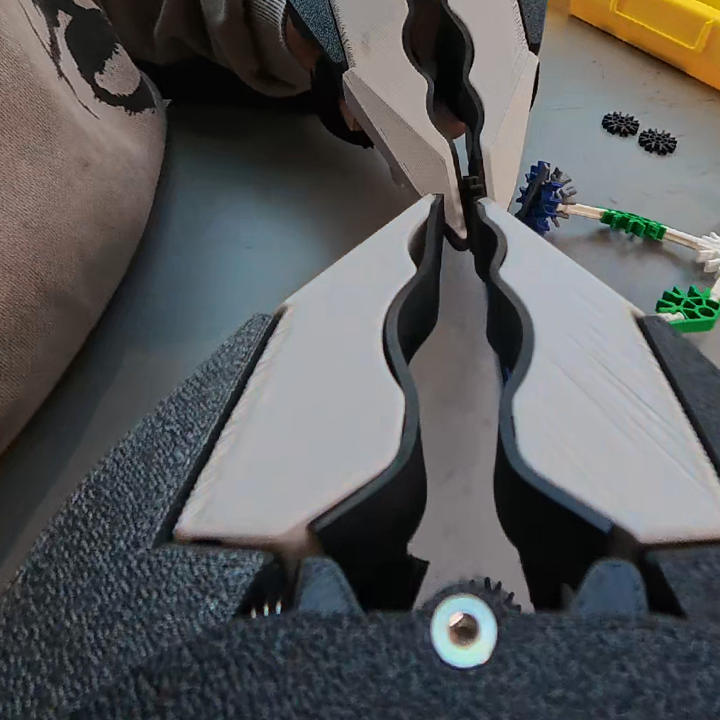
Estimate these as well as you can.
- How far away from the viewer does the point at x=301, y=305 sit (m)? Round it. Answer in a sentence.
- Relative to the camera, the point at x=301, y=305 sits at a depth of 0.10 metres.
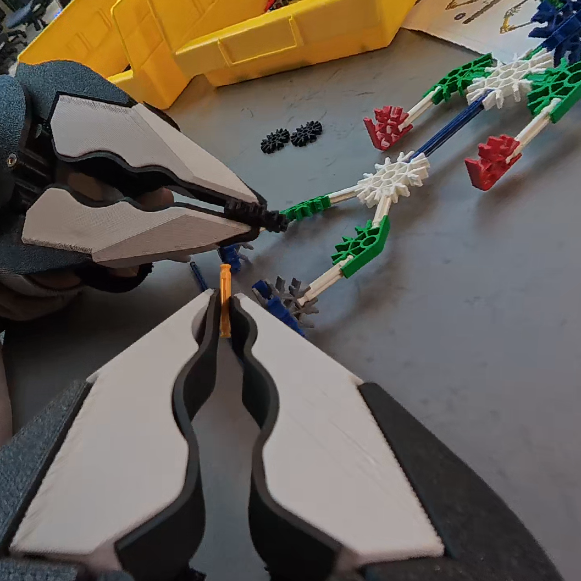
- How far away from the viewer does the point at x=8, y=167 sit (m)? Round it. Answer in a sentence.
- Relative to the camera, the point at x=8, y=167 sits at a depth of 0.18 metres.
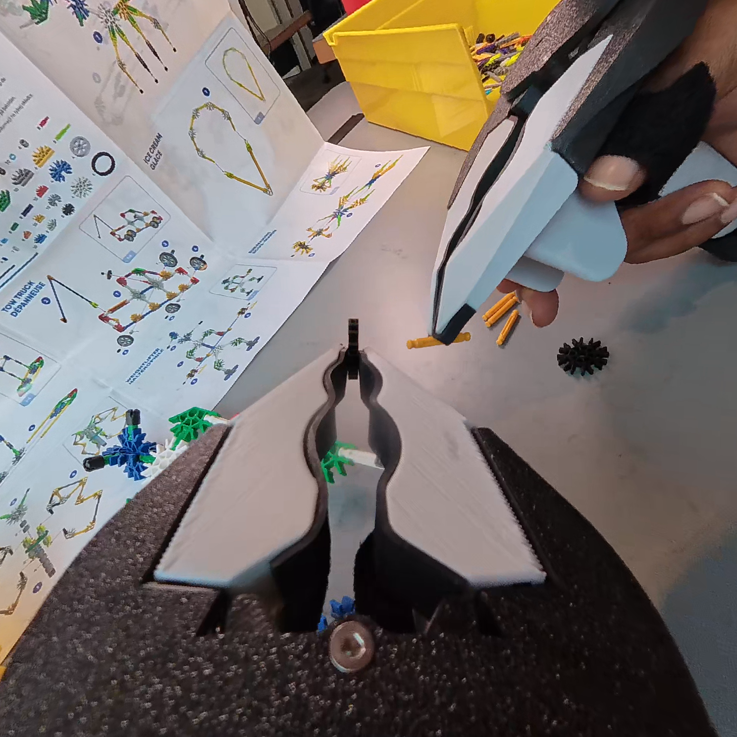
- How far away from the viewer does the black round connector at x=582, y=355 sit (m)? Round it. Answer in a sentence.
- Relative to the camera, the black round connector at x=582, y=355 sits at a depth of 0.21 metres.
